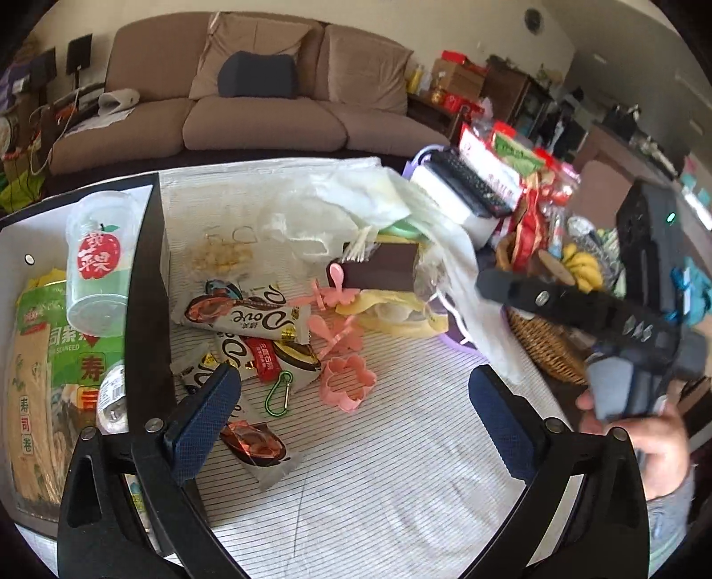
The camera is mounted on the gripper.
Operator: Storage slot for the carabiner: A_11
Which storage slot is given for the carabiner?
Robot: The carabiner's storage slot is A_11.
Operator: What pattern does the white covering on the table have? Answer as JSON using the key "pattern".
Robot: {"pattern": "thin stripes"}
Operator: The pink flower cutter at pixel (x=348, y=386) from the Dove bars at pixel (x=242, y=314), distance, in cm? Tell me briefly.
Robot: About 12.4 centimeters, straight-line.
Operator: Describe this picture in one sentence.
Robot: A gripper reaches over a table holding wrapped snacks, pink plastic cutters and an open box of packages, with a brown sofa in the background.
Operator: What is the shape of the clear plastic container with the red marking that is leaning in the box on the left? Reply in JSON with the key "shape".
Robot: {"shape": "cylindrical"}
